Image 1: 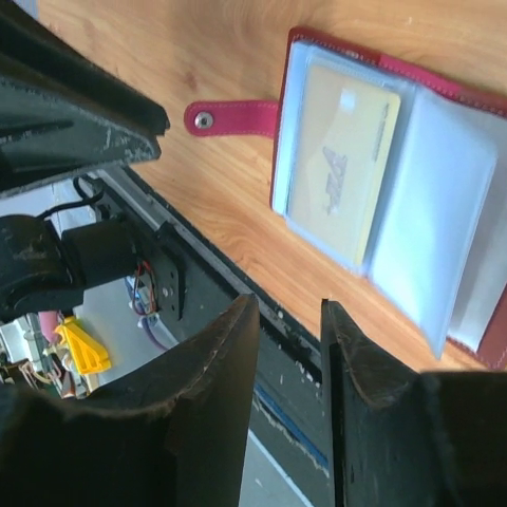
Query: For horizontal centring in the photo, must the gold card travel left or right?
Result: Left
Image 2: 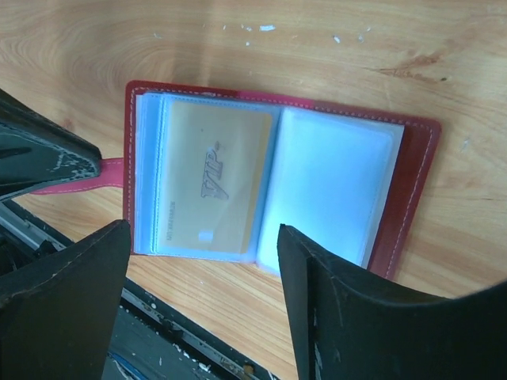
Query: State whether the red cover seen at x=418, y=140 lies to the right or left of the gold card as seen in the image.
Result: Right
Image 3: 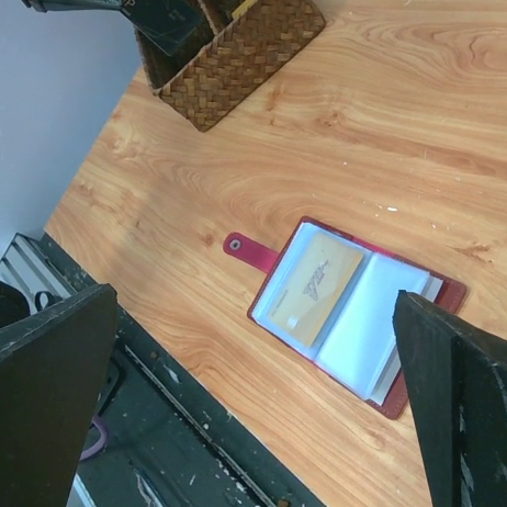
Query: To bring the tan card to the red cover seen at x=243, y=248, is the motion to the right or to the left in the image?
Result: Left
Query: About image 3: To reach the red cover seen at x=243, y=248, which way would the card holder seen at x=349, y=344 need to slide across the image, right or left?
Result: Left
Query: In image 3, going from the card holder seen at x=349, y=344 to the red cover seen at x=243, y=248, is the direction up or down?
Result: Up
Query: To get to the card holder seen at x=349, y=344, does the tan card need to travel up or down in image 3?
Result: Down
